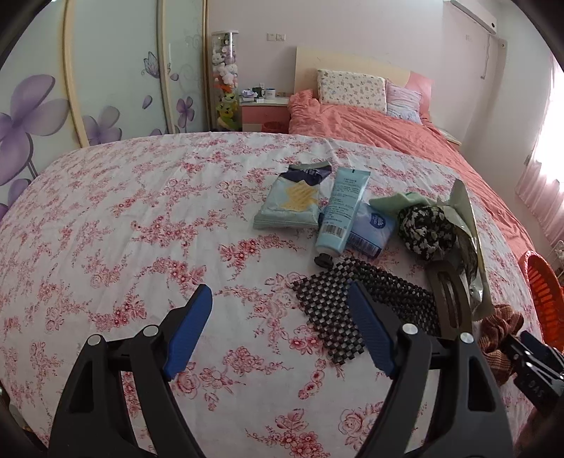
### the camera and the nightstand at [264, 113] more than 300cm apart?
no

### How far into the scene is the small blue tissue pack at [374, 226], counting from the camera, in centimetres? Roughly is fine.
20cm

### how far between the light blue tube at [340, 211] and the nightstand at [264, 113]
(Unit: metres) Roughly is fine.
1.82m

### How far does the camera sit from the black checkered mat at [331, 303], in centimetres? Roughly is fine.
16cm

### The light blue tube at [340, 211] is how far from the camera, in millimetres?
198mm

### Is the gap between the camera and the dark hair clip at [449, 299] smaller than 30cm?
yes

